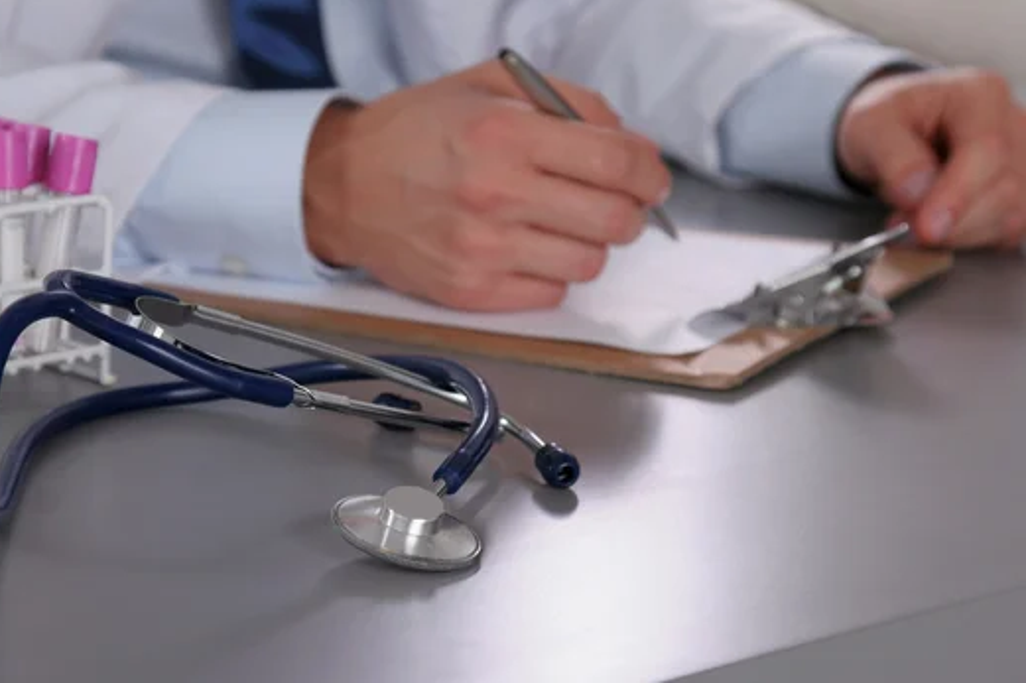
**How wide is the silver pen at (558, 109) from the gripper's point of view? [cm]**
About 0.9 cm.

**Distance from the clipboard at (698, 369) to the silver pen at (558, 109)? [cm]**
About 16.6 cm.

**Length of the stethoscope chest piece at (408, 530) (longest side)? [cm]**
About 4.6 cm.

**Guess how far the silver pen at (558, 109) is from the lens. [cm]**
About 96.4 cm.

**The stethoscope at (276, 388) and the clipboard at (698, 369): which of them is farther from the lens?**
The clipboard.

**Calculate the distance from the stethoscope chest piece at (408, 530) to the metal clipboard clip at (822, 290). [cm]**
About 33.5 cm.

